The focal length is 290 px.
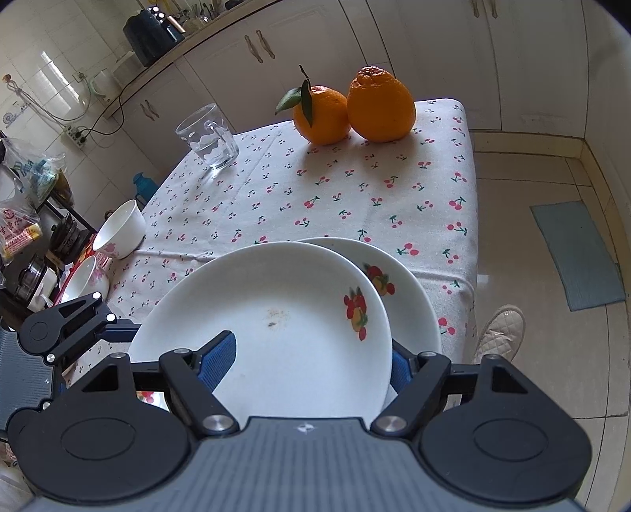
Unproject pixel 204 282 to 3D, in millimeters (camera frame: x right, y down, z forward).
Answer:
(-69, 8, 192)

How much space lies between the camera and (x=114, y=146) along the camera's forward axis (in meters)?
1.468

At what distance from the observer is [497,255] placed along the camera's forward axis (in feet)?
2.338

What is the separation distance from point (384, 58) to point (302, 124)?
762 mm

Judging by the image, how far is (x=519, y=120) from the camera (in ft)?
2.464

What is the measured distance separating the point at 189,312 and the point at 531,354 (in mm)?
727

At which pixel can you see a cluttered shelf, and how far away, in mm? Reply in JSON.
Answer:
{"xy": [66, 238], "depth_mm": 1156}

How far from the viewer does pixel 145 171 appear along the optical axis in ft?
5.576

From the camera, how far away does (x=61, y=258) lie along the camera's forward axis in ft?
3.818

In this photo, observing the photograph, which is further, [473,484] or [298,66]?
[298,66]

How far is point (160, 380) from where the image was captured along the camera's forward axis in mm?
82

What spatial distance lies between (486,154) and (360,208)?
0.990 meters

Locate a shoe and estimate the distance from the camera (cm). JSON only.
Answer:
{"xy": [501, 331], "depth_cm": 49.0}

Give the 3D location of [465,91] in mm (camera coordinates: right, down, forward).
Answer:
(550, -623, 772)

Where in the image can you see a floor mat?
[575,252]

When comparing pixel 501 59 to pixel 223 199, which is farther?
pixel 501 59

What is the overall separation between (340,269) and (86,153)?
192.2cm

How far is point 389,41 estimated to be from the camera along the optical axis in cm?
73.0

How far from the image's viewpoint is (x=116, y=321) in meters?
0.198

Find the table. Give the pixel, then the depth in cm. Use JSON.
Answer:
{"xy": [355, 189], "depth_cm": 29.0}

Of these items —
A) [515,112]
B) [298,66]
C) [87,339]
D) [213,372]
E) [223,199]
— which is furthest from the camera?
[298,66]

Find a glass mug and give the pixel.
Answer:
(209, 136)
